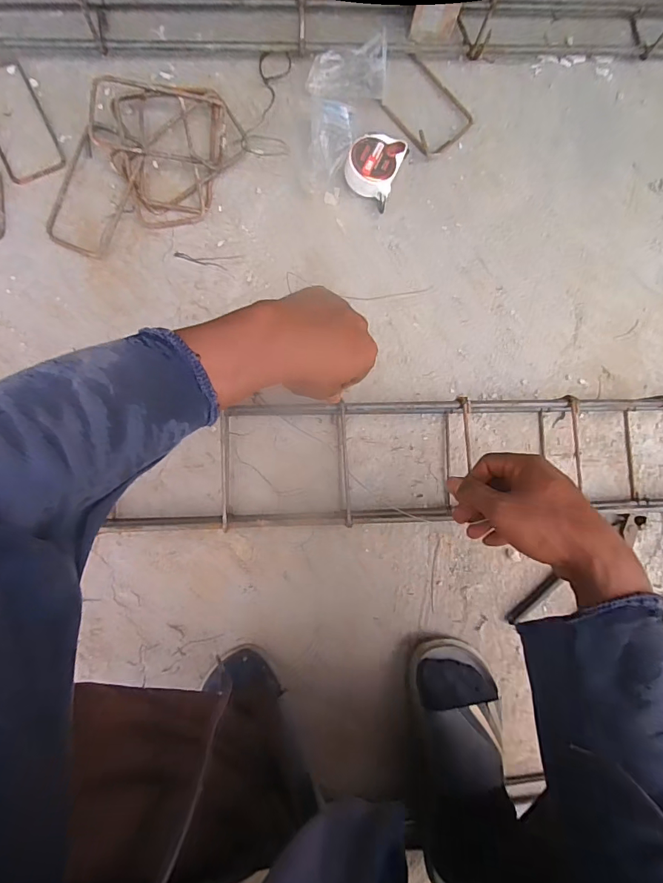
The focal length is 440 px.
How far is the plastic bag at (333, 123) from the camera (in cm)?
54.4
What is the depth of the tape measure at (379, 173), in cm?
55.7
